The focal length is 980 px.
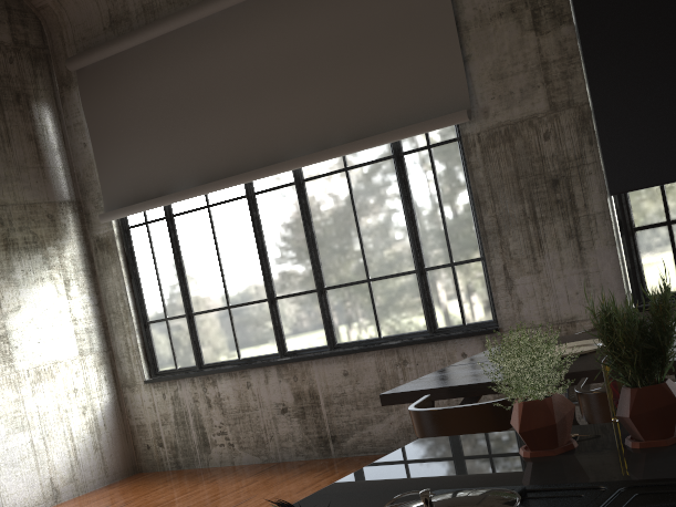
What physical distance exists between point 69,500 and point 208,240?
2978mm

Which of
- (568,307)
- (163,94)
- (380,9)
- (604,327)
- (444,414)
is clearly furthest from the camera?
(163,94)

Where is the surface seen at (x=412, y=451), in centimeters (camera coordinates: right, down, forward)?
(18, 48, 236)

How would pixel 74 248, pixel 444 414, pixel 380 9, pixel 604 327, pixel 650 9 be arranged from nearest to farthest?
pixel 604 327 < pixel 444 414 < pixel 650 9 < pixel 380 9 < pixel 74 248

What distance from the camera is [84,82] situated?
10.6 m

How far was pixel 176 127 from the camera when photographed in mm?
9951

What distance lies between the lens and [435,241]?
8559 millimetres

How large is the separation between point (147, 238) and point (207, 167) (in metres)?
1.26

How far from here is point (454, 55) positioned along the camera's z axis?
26.7 ft

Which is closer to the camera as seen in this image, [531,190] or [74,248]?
[531,190]

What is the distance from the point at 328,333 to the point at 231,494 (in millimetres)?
1724

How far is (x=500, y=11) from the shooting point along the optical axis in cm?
789

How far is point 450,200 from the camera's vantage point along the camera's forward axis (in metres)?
8.43

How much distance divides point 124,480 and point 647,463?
9.39 metres

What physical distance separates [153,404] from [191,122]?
3056 millimetres

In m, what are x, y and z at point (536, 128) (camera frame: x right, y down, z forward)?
(1.59, -1.00, 7.82)

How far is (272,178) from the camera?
374 inches

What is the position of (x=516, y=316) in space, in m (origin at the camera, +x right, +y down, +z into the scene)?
(1.48, 0.52, 8.07)

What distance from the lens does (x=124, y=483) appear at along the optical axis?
34.0 ft

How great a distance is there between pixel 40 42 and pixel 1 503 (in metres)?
4.84

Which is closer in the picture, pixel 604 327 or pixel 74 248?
pixel 604 327

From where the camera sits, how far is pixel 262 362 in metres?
9.68

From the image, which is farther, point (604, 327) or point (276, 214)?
point (276, 214)
